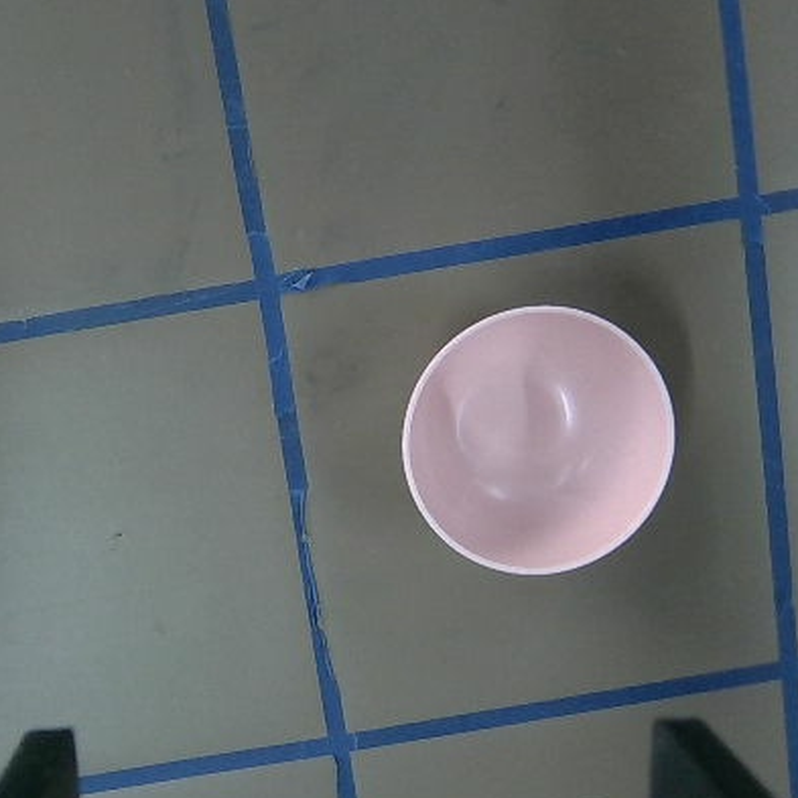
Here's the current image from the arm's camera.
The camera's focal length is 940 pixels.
Query: After going 74 cm forward, am I still short of the bowl at (539, 415)?
Result: No
Query: If I wanted my jaws lined up with the bowl at (539, 415), how far would I slide sideways (cm)?
Result: 10.8 cm to the right
Query: Determine the vertical component, in the gripper camera image, of the bowl at (539, 415)'s offset from the gripper's pointing line. Give it in cm.
Result: 2.2 cm up
